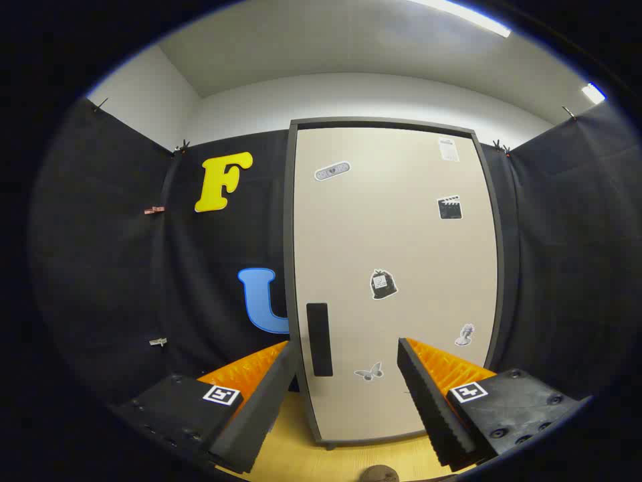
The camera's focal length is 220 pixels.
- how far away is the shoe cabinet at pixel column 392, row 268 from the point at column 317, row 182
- As the crow flies, the point at column 317, row 182 to the shoe cabinet at pixel column 392, row 268 is 0.190 m.
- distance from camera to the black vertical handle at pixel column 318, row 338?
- The camera sees the black vertical handle at pixel column 318, row 338 at a depth of 0.305 m.
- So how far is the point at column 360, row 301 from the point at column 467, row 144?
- The point at column 360, row 301 and the point at column 467, row 144 sit about 0.392 m from each other.
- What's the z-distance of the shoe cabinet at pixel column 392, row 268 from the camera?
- From the lens, the shoe cabinet at pixel column 392, row 268 is about 0.306 m away.
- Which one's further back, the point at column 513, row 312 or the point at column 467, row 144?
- Of the point at column 513, row 312 and the point at column 467, row 144, the camera is farther from the point at column 513, row 312.
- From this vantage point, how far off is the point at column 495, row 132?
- The point at column 495, row 132 is at a depth of 0.917 m.
